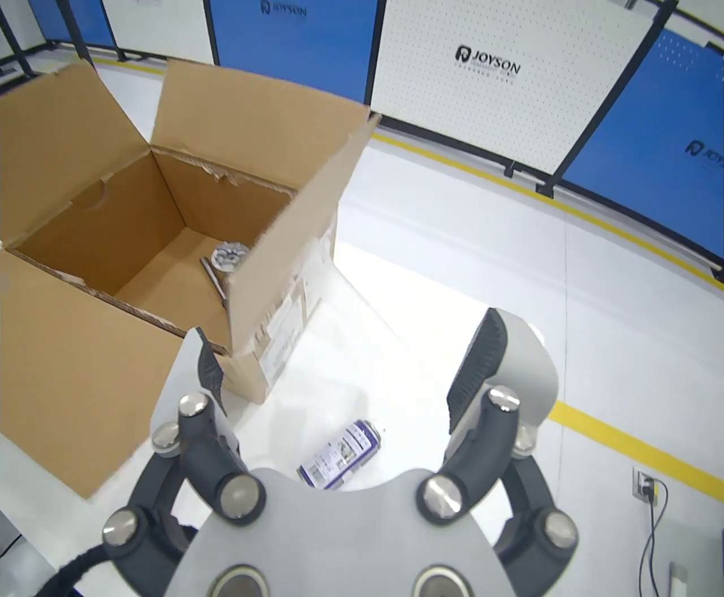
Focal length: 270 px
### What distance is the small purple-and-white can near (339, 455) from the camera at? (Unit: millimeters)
299 millimeters, roughly.

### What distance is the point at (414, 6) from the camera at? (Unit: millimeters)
1531 millimeters, roughly.

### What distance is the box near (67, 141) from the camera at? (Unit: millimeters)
298 millimeters, roughly.

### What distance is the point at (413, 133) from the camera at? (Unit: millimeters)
2121 millimeters, roughly.

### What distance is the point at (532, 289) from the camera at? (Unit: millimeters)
1409 millimeters, roughly.

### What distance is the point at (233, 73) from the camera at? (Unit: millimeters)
344 millimeters, roughly.

